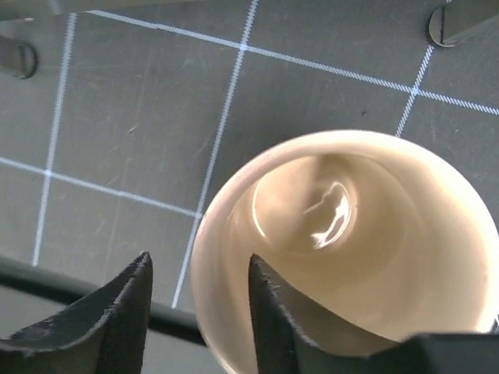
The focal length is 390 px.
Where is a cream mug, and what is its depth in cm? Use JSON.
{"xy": [363, 219], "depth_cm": 22.5}
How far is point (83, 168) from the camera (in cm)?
26.6
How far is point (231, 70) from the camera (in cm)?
23.9
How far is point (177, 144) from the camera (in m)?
0.254
